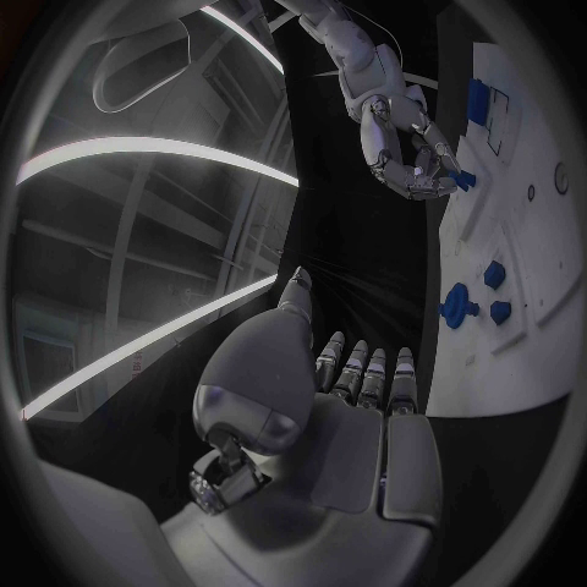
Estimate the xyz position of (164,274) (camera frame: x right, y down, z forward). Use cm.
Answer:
(-195.3, -24.0, 204.1)

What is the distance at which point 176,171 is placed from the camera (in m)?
1.765

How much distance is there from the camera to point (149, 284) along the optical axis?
187.5 centimetres

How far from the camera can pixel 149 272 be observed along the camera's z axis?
1836mm

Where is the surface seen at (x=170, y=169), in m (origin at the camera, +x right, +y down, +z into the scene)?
(-1.727, -1.386, 1.681)

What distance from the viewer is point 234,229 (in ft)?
9.380

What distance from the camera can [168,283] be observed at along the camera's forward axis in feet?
6.955

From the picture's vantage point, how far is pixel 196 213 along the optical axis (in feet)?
7.291

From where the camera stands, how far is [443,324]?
217mm

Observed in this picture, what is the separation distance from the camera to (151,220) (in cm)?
164.9

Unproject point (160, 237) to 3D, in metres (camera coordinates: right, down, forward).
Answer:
(-1.881, -0.634, 1.840)

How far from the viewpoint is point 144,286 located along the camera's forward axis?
71.45 inches
